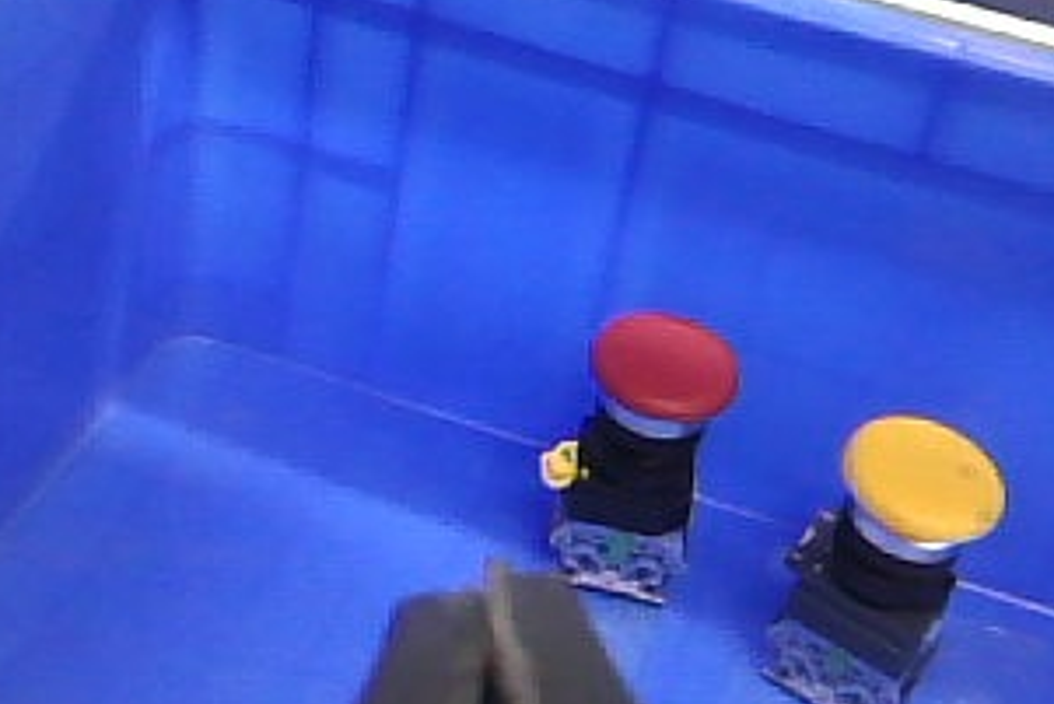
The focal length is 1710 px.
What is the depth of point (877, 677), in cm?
42.0
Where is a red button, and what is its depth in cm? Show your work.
Position in the image: (656, 362)
Edge pixels: (592, 348), (738, 384)
Size in the image = sqrt((738 - 592)**2 + (384 - 348)**2) = 150 px
Physical size ~ 3.7 cm
Depth = focal length * physical size / size in the image = 1710 * 3.7 / 150 = 42.2 cm
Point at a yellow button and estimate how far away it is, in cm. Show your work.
Position in the image: (922, 474)
Edge pixels: (856, 435), (993, 527)
Size in the image = sqrt((993 - 856)**2 + (527 - 435)**2) = 165 px
Physical size ~ 3.7 cm
Depth = focal length * physical size / size in the image = 1710 * 3.7 / 165 = 38.3 cm
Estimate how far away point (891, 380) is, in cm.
45.3
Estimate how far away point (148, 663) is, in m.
0.415
